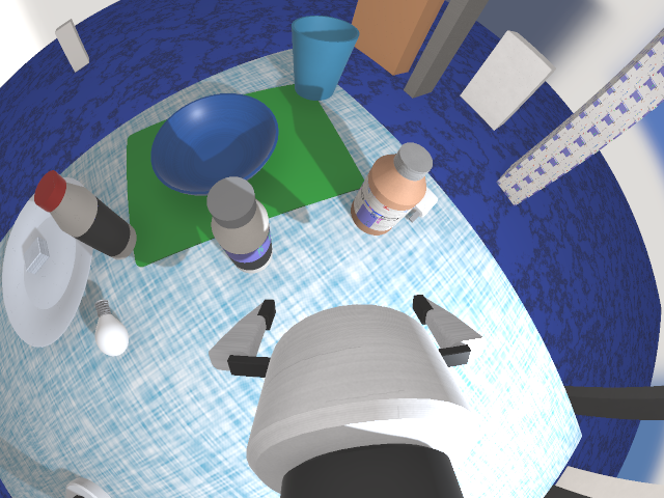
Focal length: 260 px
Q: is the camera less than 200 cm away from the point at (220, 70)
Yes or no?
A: yes
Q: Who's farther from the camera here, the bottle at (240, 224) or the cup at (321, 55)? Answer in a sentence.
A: In this photo, of the bottle at (240, 224) and the cup at (321, 55), the more distant one is the cup.
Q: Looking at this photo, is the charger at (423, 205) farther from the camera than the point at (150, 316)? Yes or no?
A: yes
